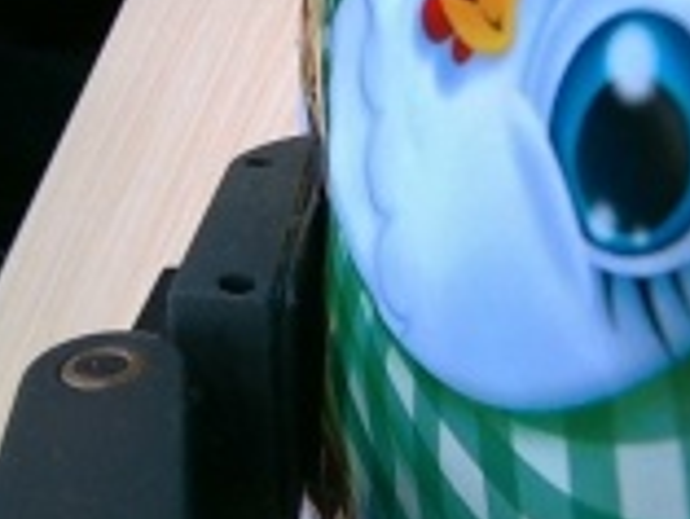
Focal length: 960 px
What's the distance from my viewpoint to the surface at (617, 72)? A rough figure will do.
Close to 6cm.
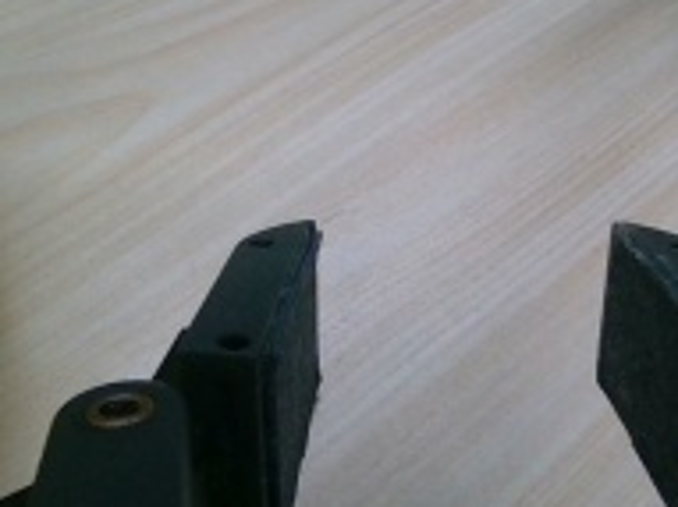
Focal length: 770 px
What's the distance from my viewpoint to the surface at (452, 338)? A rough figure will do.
Close to 16cm.
